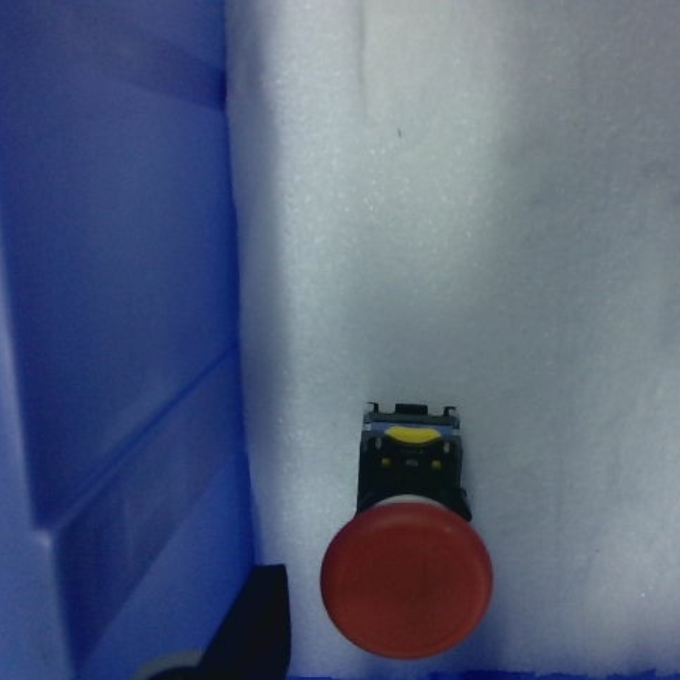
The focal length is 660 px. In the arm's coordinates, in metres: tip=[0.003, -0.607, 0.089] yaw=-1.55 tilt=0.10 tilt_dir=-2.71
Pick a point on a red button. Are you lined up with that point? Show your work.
Red button: pixel (405, 581)
Going straight down, the gripper lands at: (484, 578)
Gap right in the picture ≈ -0.019 m
Gap up in the picture ≈ 0.009 m
Picture right, in the arm's axes = (cos(yaw), sin(yaw)) = (cos(-1.55), sin(-1.55)) = (0.021, -1.000)
Picture up, in the arm's axes = (-sin(yaw), cos(yaw)) = (1.000, 0.021)
Move = gap right · picture right + gap up · picture up = -0.019 · (0.021, -1.000) + 0.009 · (1.000, 0.021) = (0.009, 0.019) m
Target = tip + move = (0.003, -0.607) + (0.009, 0.019) = (0.012, -0.588) m
Length of the move = √(0.009² + 0.019²) = 0.021 m
Lined up (within 0.02 m)? 0.021 ≥ 0.02, so no
